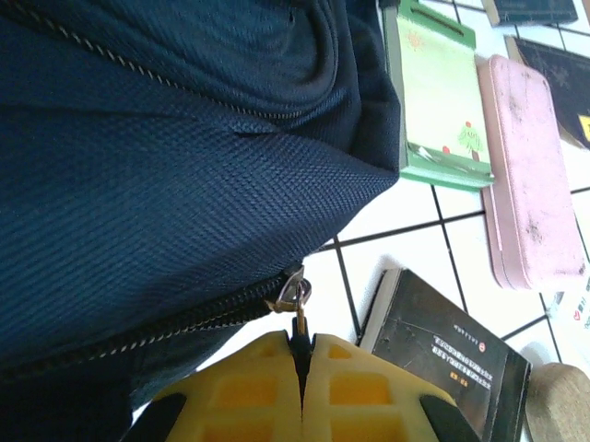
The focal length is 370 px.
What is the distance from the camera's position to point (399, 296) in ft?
0.72

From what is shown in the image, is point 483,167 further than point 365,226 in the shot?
Yes

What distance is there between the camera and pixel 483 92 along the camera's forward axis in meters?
0.31

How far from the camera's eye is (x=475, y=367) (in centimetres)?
24.1

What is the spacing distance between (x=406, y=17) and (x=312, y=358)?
0.29m

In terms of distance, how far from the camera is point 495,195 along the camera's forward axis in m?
0.29

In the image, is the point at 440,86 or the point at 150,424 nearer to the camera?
the point at 150,424

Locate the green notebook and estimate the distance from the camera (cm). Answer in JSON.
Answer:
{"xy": [441, 102], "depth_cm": 28.4}

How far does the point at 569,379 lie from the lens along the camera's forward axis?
0.26m

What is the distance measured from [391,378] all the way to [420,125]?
23.5 centimetres

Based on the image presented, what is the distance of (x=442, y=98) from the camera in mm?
285

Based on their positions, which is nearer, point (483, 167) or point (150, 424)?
point (150, 424)

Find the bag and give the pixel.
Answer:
[166, 166]

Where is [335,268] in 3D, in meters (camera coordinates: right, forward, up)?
(0.026, 0.223, -0.028)

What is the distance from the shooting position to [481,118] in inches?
11.84

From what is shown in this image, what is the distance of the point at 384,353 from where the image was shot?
0.21m

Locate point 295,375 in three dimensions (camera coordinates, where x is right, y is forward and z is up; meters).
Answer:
(0.000, 0.070, -0.029)

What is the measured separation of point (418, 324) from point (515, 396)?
107mm

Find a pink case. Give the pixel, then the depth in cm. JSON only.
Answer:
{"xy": [529, 175], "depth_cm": 29.5}

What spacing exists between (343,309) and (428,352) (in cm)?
6.0
